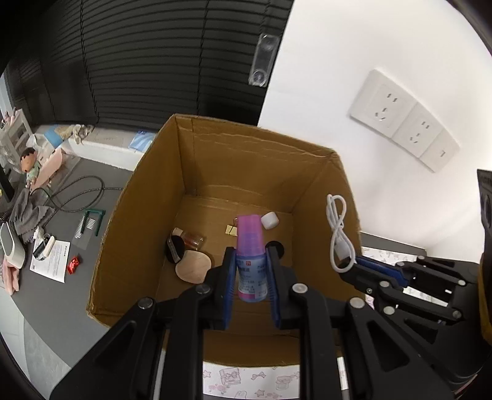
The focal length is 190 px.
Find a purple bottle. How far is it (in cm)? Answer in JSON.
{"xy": [250, 254], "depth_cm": 10.3}
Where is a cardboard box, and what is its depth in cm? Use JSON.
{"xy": [204, 172], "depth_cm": 35.1}
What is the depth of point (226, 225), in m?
0.376
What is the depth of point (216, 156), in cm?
31.2
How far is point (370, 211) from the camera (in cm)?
37.9
